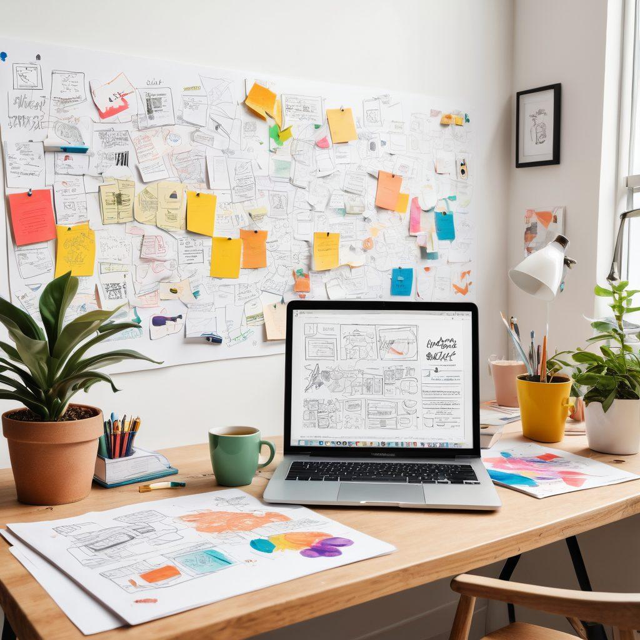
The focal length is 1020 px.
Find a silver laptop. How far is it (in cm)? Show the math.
Position in the image: (382, 406)
Endpoints: (332, 300), (427, 508)
Size in pixels = sqrt((427 - 332)^2 + (508 - 300)^2) = 229 px
Actual size: about 34.7 cm
Depth = focal length * actual size / size in pixels = 1020 * 34.7 / 229 = 154.6 cm
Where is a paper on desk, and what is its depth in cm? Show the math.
Position in the image: (193, 550)
Endpoints: (14, 534), (392, 547)
Size in pixels = sqrt((392 - 14)^2 + (547 - 534)^2) = 378 px
Actual size: about 46.1 cm
Depth = focal length * actual size / size in pixels = 1020 * 46.1 / 378 = 124.4 cm
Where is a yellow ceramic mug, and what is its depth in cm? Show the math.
Position in the image: (544, 407)
Endpoints: (537, 375), (544, 442)
Size in pixels = sqrt((544 - 537)^2 + (442 - 375)^2) = 67 px
Actual size: about 11.1 cm
Depth = focal length * actual size / size in pixels = 1020 * 11.1 / 67 = 169.0 cm
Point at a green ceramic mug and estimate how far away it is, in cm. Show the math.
Position in the image: (237, 454)
Endpoints: (225, 485), (246, 427)
Size in pixels = sqrt((246 - 225)^2 + (485 - 427)^2) = 62 px
Actual size: about 9.0 cm
Depth = focal length * actual size / size in pixels = 1020 * 9.0 / 62 = 148.1 cm
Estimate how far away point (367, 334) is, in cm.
158.2
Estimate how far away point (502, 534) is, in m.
1.30
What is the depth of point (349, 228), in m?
1.99
